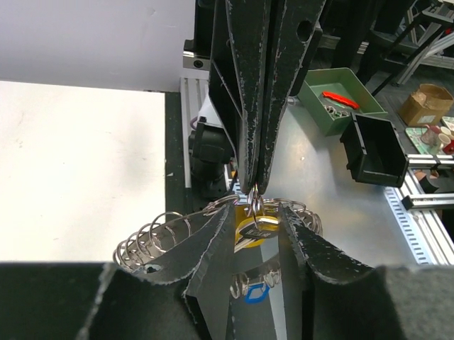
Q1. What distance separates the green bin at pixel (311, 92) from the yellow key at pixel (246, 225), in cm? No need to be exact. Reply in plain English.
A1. The 3D distance between the green bin at pixel (311, 92) and the yellow key at pixel (246, 225) comes to 70cm.

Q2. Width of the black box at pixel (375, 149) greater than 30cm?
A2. nope

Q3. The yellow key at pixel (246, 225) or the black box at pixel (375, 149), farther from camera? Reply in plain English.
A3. Checking the yellow key at pixel (246, 225) against the black box at pixel (375, 149), the farther from the camera turns out to be the black box.

